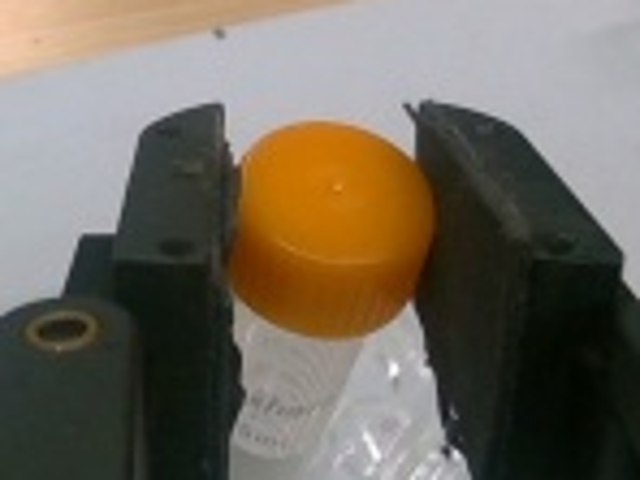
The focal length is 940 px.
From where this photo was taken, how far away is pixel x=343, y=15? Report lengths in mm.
around 399 mm
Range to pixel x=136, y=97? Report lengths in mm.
around 339 mm
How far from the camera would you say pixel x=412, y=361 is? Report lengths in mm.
around 206 mm
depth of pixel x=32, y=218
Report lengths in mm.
around 294 mm
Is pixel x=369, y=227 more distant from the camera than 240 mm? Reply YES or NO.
NO
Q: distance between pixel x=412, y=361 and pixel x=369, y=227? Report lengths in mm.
around 111 mm
